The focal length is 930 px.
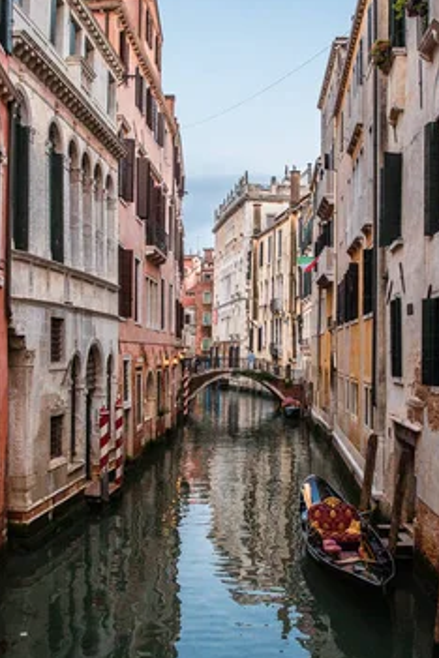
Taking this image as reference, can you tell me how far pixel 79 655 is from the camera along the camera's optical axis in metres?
9.88

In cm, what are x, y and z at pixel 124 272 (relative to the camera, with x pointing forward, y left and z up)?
(2352, 239, 142)

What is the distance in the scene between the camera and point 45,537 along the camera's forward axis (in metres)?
14.9

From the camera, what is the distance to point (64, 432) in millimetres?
16887

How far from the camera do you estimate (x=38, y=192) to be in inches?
613

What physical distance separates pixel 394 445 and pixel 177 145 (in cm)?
2551

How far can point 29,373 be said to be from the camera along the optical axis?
47.6 feet

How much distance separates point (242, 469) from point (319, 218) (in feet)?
43.0

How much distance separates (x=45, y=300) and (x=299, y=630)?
23.9 ft

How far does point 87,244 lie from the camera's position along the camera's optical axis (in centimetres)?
1960

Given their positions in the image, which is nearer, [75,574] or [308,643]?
[308,643]

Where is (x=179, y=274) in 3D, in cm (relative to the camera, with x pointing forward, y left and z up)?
(4146, 179, 242)

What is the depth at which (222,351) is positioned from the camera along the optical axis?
79.2 meters

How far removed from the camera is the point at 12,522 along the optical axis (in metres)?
14.1

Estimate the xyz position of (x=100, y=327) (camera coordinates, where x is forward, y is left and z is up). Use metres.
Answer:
(20.56, 2.62, 0.04)

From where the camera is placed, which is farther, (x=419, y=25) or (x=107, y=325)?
(x=107, y=325)

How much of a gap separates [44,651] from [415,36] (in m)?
10.2

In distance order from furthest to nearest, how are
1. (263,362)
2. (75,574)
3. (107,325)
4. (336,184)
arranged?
(263,362), (336,184), (107,325), (75,574)

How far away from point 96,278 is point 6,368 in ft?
21.1

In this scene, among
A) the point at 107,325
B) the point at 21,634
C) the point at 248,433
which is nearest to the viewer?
the point at 21,634

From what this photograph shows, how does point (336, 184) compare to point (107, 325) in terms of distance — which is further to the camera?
point (336, 184)

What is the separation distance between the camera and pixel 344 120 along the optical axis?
27044 mm

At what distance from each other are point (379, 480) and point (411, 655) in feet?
25.0
